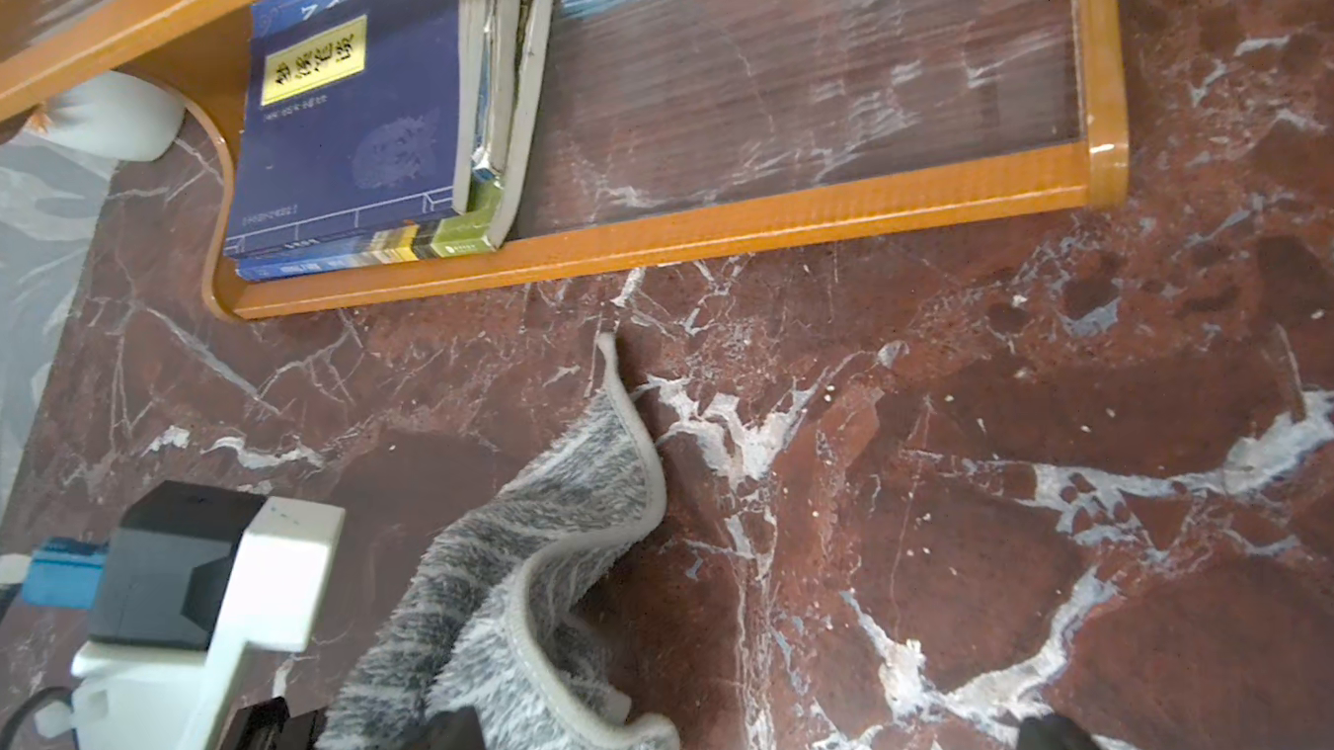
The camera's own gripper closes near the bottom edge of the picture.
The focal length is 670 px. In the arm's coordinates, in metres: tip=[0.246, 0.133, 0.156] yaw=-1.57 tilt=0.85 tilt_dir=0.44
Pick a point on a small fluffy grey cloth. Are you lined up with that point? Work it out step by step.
Small fluffy grey cloth: at (480, 643)
Going straight down, the gripper lands at: (945, 642)
Error right in the picture ≈ -0.129 m
Error up in the picture ≈ 0.000 m
Picture right, in the arm's axes = (cos(yaw), sin(yaw)) = (cos(-1.57), sin(-1.57)) = (0.001, -1.000)
Picture up, in the arm's axes = (-sin(yaw), cos(yaw)) = (1.000, 0.001)
Move = error right × picture right + error up × picture up = -0.129 × (0.001, -1.000) + 0.000 × (1.000, 0.001) = (0.000, 0.129) m
Goal = tip + move = (0.246, 0.133) + (0.000, 0.129) = (0.246, 0.262) m
Distance to move = √(0.000² + 0.129²) = 0.129 m
Lined up (within 0.02 m)? 0.129 ≥ 0.02, so no
